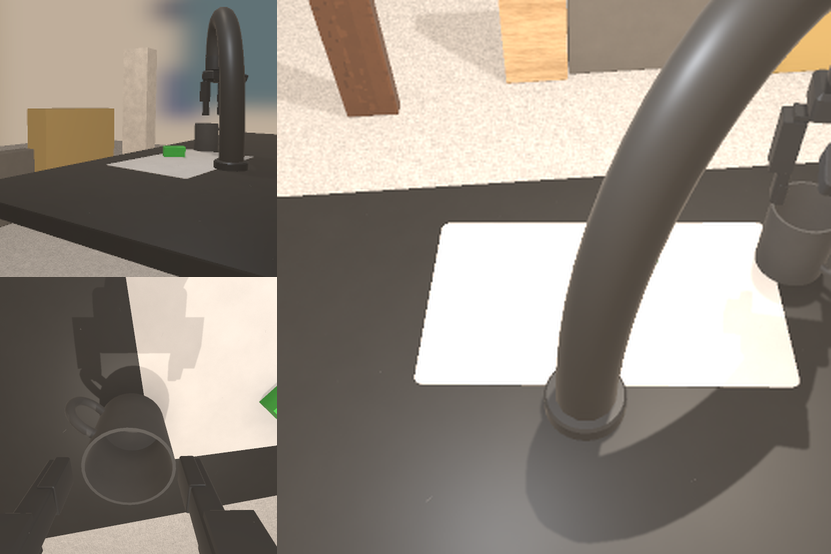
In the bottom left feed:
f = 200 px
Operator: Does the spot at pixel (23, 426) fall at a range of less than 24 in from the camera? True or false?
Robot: True.
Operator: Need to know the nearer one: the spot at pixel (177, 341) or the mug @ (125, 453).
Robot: The spot at pixel (177, 341).
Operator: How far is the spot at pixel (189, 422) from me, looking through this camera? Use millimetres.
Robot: Roughly 270 mm.
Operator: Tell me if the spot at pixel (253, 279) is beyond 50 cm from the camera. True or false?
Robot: False.
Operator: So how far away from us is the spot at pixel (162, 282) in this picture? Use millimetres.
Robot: Roughly 207 mm.
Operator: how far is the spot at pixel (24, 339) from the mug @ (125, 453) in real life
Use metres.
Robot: Roughly 0.182 m.
